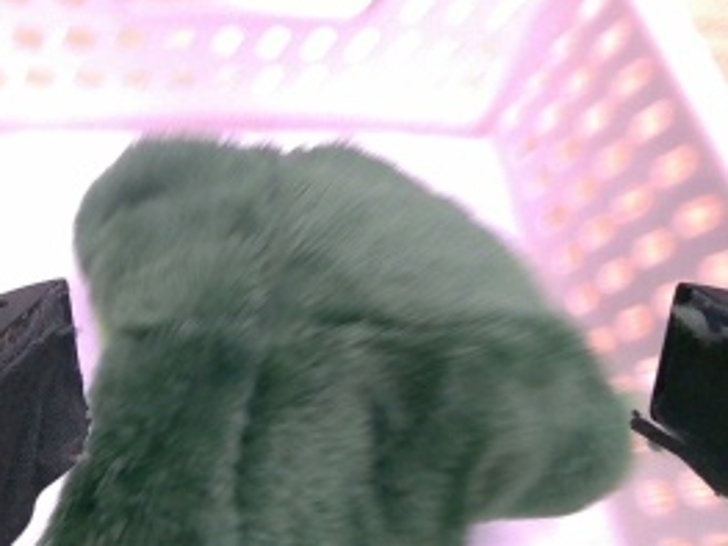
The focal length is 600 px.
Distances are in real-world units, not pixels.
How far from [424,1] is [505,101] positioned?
0.053 meters

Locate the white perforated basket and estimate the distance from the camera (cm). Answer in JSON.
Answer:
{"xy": [671, 225], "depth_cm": 16.5}

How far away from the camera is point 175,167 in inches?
5.68

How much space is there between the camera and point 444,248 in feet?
0.453

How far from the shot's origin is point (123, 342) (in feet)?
0.382

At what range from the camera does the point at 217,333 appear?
0.376 ft

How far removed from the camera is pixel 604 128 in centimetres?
18.6

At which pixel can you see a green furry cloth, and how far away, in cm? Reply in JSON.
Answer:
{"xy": [314, 419], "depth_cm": 10.9}

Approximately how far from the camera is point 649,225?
17.2cm

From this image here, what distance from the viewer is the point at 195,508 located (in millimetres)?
98

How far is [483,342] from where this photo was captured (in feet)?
0.392

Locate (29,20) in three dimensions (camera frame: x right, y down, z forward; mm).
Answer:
(-99, -74, 169)

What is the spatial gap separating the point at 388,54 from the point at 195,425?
15.0 centimetres

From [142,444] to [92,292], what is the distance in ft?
0.157

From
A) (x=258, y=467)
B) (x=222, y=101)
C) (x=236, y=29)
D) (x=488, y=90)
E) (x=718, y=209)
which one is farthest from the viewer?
(x=488, y=90)

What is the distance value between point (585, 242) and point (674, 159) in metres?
0.038

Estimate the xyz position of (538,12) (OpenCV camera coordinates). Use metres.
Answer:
(0.056, -0.085, 0.206)

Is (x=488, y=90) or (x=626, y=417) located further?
(x=488, y=90)

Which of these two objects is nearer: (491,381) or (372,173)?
(491,381)
